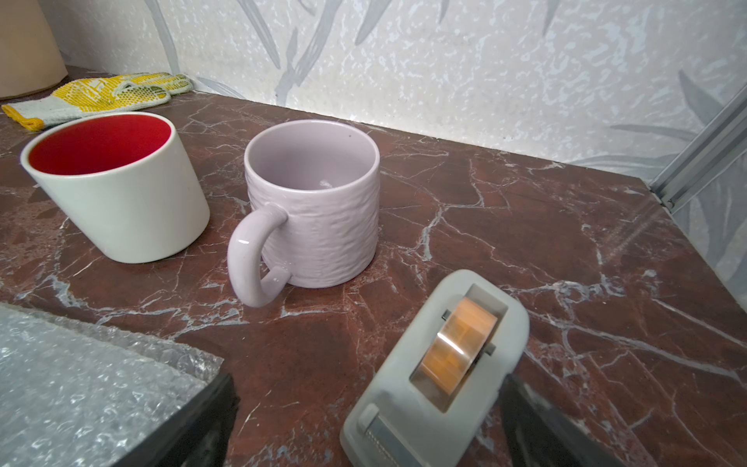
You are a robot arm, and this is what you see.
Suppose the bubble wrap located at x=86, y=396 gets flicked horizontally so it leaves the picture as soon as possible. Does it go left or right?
left
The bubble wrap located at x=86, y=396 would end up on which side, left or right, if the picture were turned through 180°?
right
